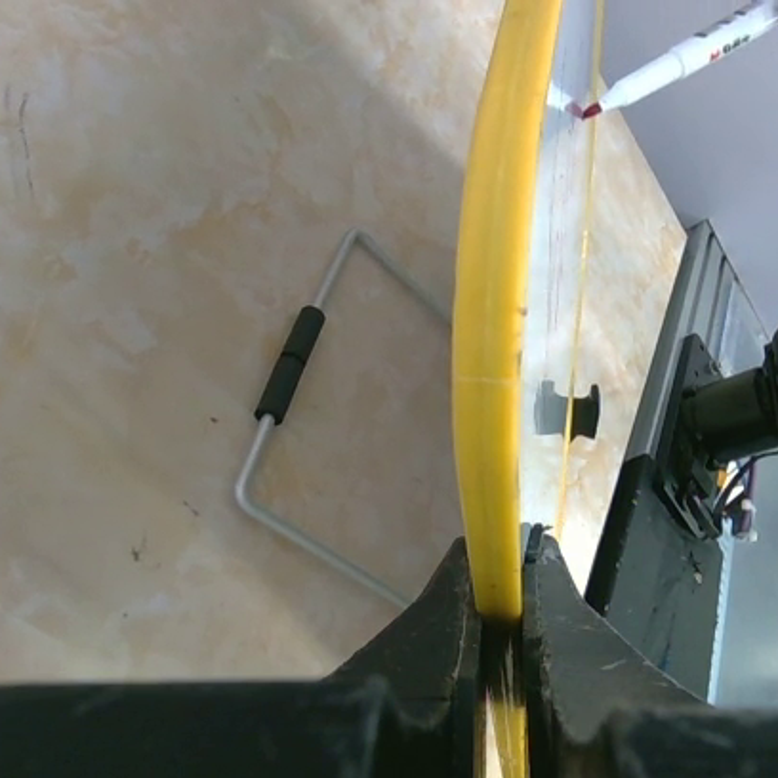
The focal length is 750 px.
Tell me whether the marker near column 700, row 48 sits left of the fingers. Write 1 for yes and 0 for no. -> 0
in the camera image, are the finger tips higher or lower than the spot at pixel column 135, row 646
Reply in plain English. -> The finger tips are higher in the camera image.
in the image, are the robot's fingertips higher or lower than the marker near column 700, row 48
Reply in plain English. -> The robot's fingertips are lower in the image.
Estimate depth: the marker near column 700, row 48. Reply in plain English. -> 0.244 meters or so.
